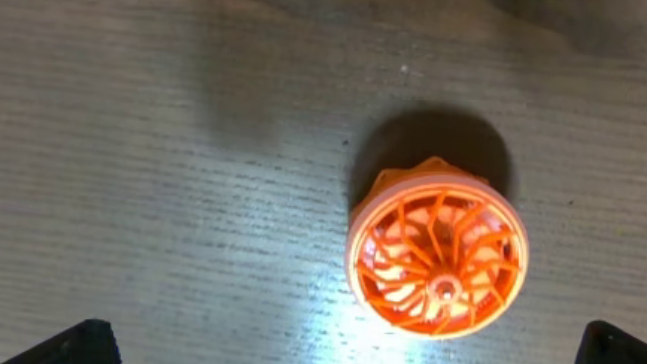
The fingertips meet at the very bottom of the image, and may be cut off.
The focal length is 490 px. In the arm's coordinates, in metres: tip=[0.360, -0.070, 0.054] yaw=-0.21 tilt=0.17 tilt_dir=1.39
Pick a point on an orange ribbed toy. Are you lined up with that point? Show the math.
Orange ribbed toy: at (439, 266)
Where the gripper would land: (336, 223)
Gap right in the image: about 0.028 m
Gap up in the image: about -0.001 m
Image right, in the arm's axes = (cos(yaw), sin(yaw)) = (cos(-0.21), sin(-0.21)) = (0.978, -0.208)
Image up, in the arm's axes = (-sin(yaw), cos(yaw)) = (0.208, 0.978)
Move = gap right * image right + gap up * image up = 0.028 * (0.978, -0.208) + (-0.001) * (0.208, 0.978) = (0.027, -0.007) m
New position = tip + move = (0.360, -0.070) + (0.027, -0.007) = (0.387, -0.077) m
Distance to move = sqrt(0.027^2 + (-0.007)^2) = 0.028 m
Lined up (within 0.02 m)? 0.028 >= 0.02, so no
